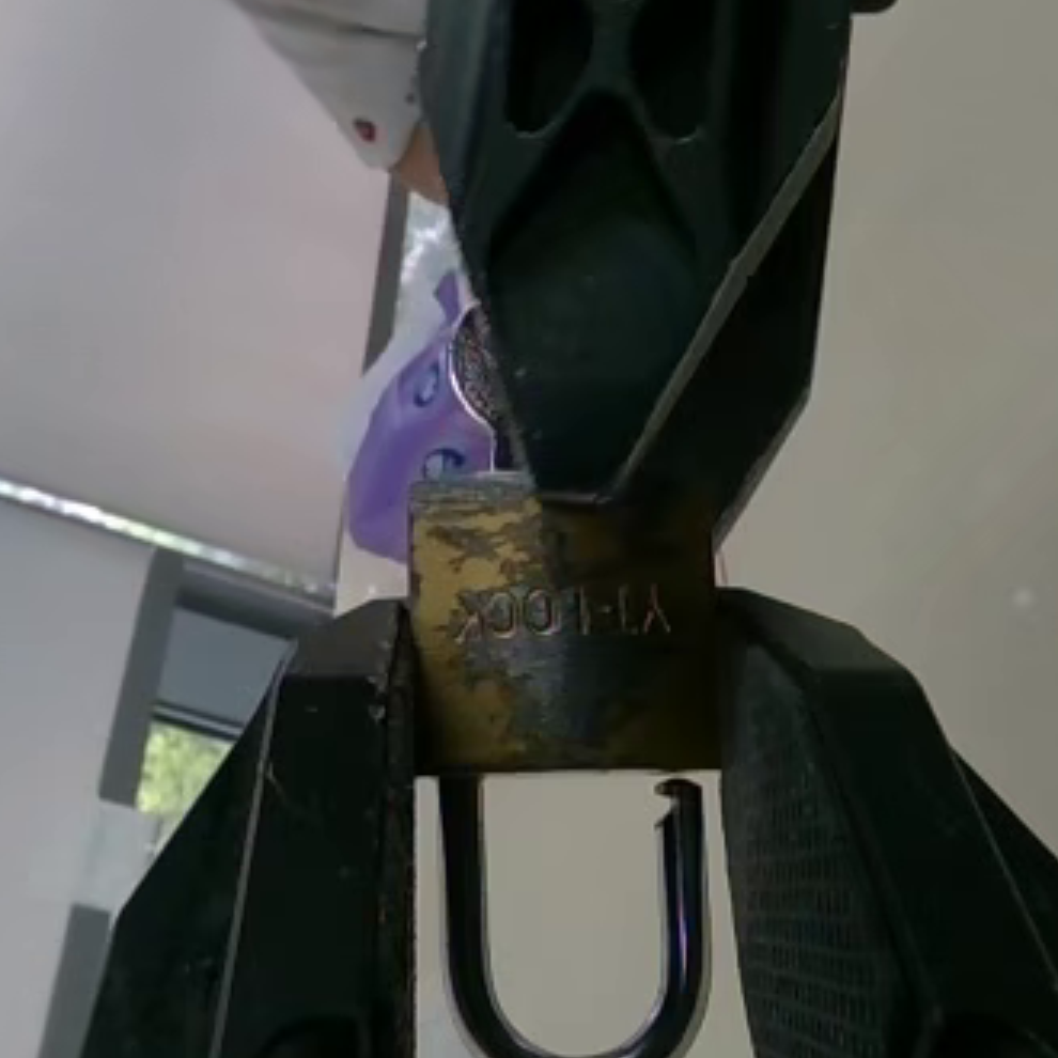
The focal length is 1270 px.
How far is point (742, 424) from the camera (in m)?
0.102
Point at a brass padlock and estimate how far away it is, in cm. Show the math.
Pixel: (562, 620)
Edges: (411, 623), (716, 623)
Apparent size = 716 − 411 = 305 px
Physical size ≈ 2.3 cm
Depth = focal length × physical size ÷ apparent size = 1270 × 2.3 ÷ 305 = 9.6 cm
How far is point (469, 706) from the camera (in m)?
0.096
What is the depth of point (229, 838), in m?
0.070
